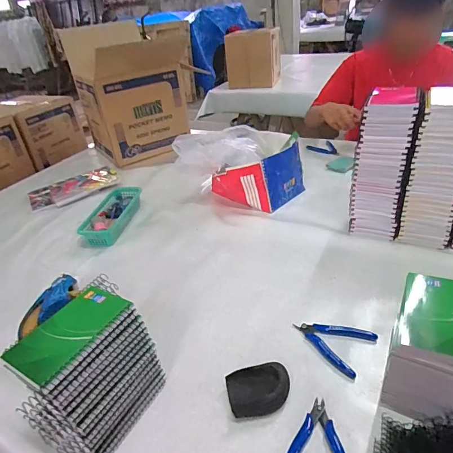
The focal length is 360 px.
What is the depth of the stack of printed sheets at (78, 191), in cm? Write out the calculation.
Edge pixels: (29, 204), (117, 173)
True span ≈ 28.5 cm
Apparent span = sqrt((117 - 29)^2 + (204 - 173)^2) = 93 px
Depth = focal length * true span / apparent span = 360 * 28.5 / 93 = 110.3 cm
